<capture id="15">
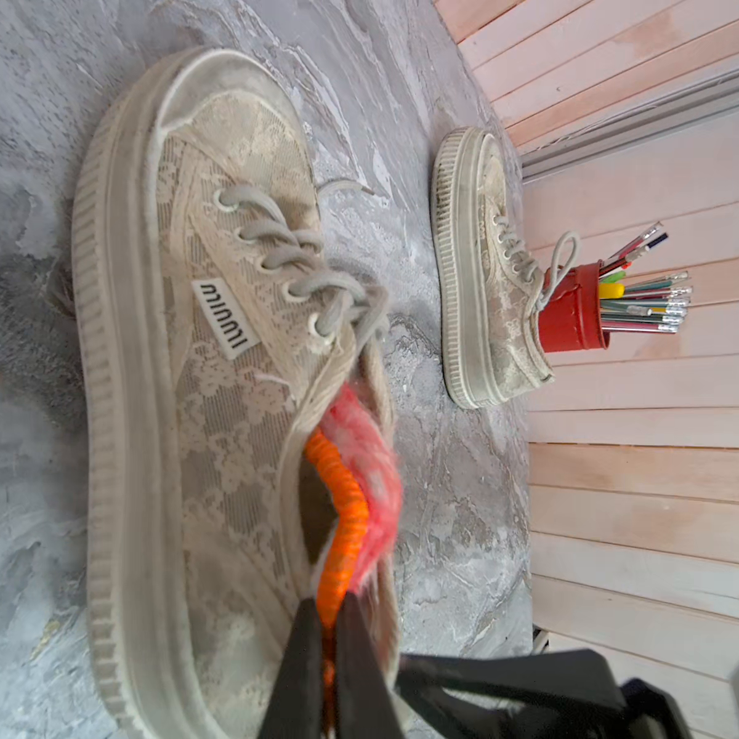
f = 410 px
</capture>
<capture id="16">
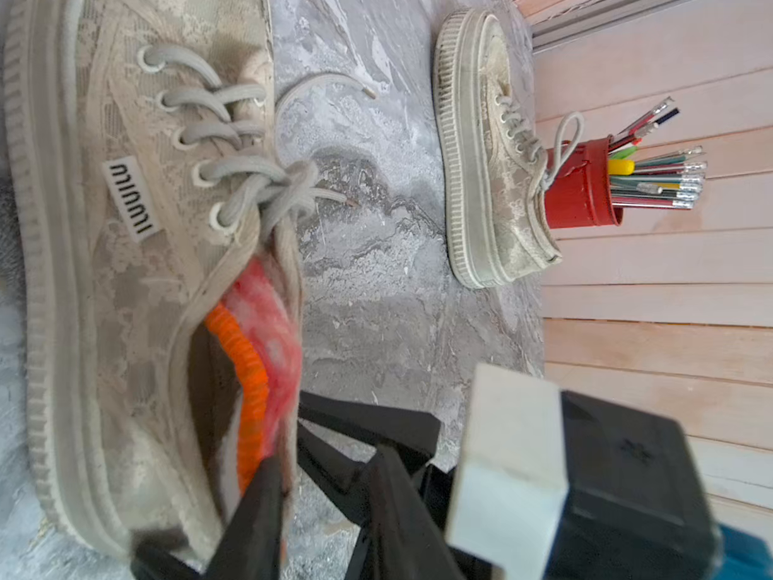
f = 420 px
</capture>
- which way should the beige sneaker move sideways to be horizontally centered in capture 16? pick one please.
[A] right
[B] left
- A
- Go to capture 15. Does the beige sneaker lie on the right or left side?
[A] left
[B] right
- B
